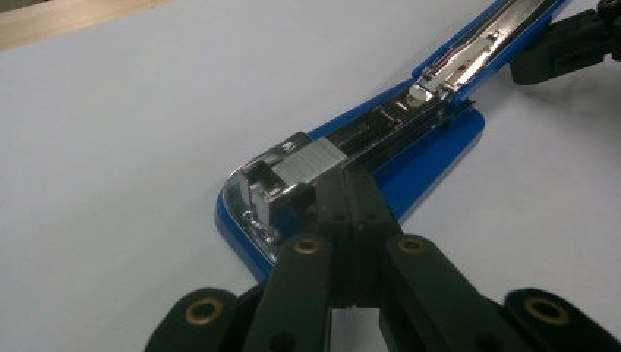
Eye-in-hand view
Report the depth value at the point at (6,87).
16.6 cm.
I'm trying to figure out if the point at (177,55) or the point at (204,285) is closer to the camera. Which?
The point at (204,285).
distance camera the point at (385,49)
20.8 cm.
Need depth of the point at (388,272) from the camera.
6.6 cm.
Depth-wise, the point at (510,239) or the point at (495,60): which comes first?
The point at (510,239).
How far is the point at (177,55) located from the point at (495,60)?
17.5 cm.
